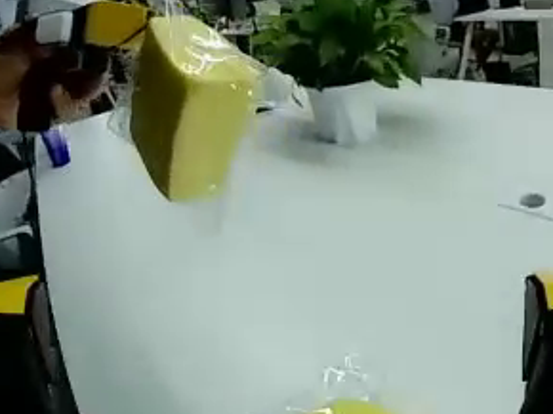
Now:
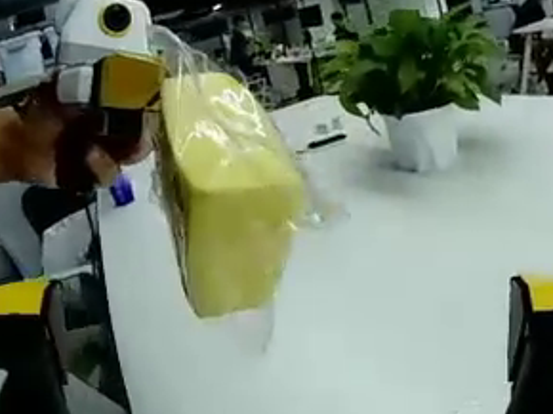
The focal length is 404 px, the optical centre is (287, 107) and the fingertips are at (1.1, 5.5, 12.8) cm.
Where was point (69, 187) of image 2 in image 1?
[26, 131]
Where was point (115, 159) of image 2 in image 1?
[74, 97]
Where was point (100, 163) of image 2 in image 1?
[61, 99]
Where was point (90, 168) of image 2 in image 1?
[52, 103]
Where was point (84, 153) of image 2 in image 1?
[49, 90]
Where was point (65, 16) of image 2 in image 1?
out of view
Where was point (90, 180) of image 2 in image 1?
[49, 116]
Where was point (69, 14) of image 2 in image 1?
out of view
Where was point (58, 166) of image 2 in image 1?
[21, 104]
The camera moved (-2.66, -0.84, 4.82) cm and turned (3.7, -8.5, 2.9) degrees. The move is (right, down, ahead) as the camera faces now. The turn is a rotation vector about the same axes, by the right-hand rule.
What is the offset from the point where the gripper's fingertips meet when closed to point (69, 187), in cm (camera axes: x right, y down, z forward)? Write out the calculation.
Match in image 1: (26, 131)
Lens distortion: too large to triangulate
Estimated depth ~ 27.2 cm
Right of the camera ~ -16.6 cm
Down from the camera ~ 6.1 cm
Offset = (right, down, depth) - fingertips = (-16.6, 6.1, 27.2) - (1.1, 5.5, 12.8) = (-17.7, 0.6, 14.4) cm
Between the fingers? no
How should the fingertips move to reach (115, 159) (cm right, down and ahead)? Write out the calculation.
Match in image 1: (74, 97)
Lens distortion: too large to triangulate
Estimated depth ~ 25.8 cm
Right of the camera ~ -11.8 cm
Down from the camera ~ 3.5 cm
Offset = (right, down, depth) - fingertips = (-11.8, 3.5, 25.8) - (1.1, 5.5, 12.8) = (-12.9, -2.0, 13.0) cm
Between the fingers? no
